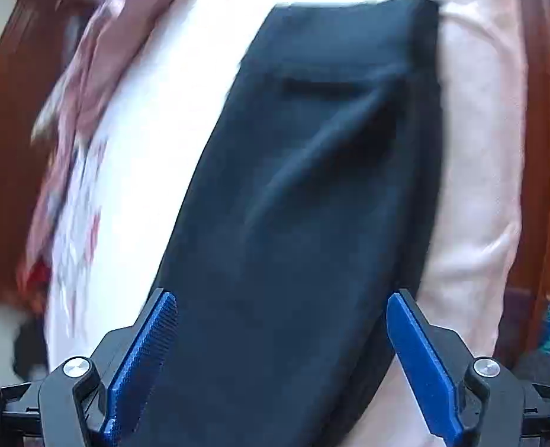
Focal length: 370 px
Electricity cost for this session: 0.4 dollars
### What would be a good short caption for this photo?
Gripper reaching toward dark fabric

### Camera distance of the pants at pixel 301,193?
roughly 19.5 centimeters

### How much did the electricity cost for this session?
0.4 dollars

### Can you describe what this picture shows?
A gripper with two blue-padded fingers is held over a dark piece of cloth, which lies on a white and pale pink surface.

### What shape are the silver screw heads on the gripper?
Round

